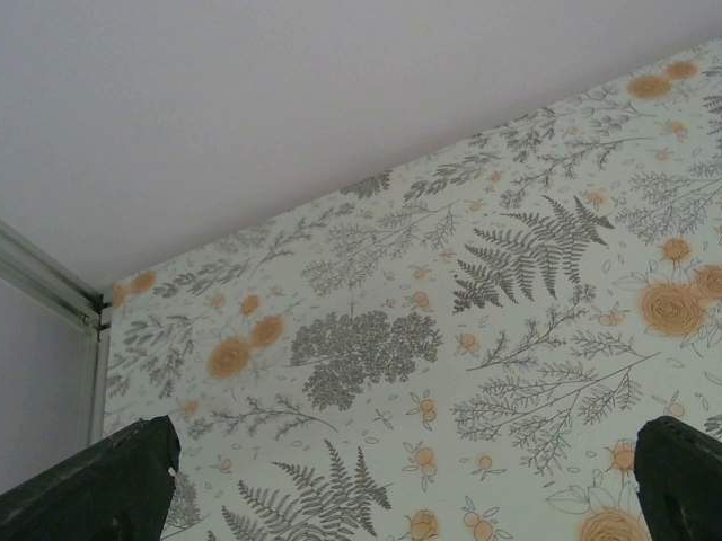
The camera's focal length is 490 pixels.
[request] Depth of pixel (187, 237) from the viewer?
[reply] 0.542 metres.
[request] Give me the range from the camera to pixel (190, 367).
[reply] 0.449 metres.
[request] If I'm looking through this camera, how far away is pixel (297, 356)?
[reply] 0.423 metres.
[request] what is distance between pixel (452, 471) and pixel (269, 461)
[reply] 0.140 metres.
[request] Tell me the distance from the viewpoint to pixel (269, 461).
[reply] 0.376 metres.
[request] What distance is pixel (452, 471) from the camera at?
[reply] 0.331 metres.
[request] I'm checking: pixel (340, 340) further than 0.2 metres from the camera?
[reply] Yes.
[request] Let me know whether pixel (491, 276) is farther from the camera than 0.2 metres.
[reply] Yes.
